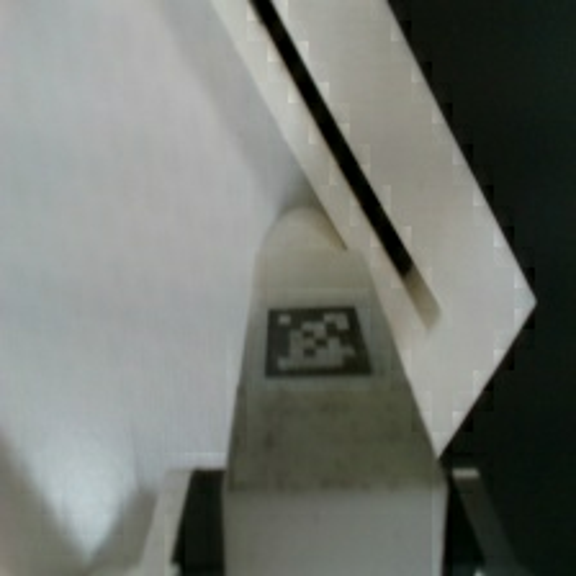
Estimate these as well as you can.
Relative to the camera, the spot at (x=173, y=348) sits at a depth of 15 cm.
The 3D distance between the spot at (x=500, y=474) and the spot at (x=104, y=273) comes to 15 cm.
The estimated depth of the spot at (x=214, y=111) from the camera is 13 cm.
